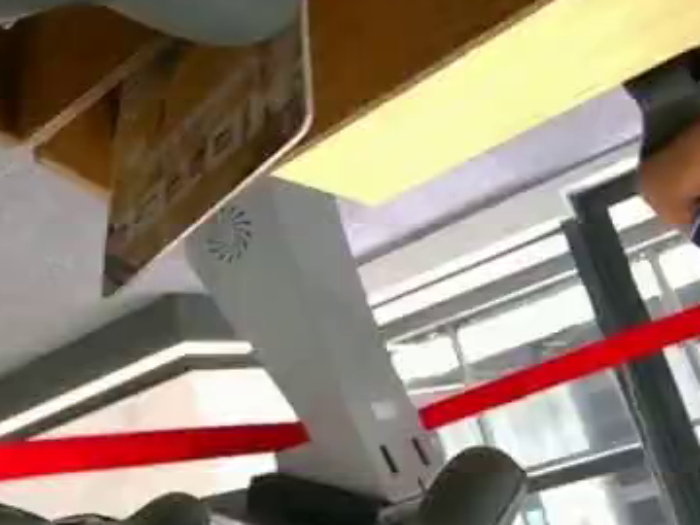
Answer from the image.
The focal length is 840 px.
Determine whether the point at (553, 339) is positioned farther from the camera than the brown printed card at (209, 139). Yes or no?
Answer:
yes
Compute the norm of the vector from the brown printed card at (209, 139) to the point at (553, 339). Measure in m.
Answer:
3.40 m or so.
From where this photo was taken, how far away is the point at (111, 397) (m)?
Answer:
Looks like 3.33 m.
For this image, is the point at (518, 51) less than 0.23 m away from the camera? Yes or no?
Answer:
no
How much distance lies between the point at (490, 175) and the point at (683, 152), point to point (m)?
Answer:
~2.32 m
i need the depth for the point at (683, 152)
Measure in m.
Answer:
I'd estimate 0.86 m.
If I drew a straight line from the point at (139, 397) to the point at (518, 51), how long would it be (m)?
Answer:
Close to 3.06 m.
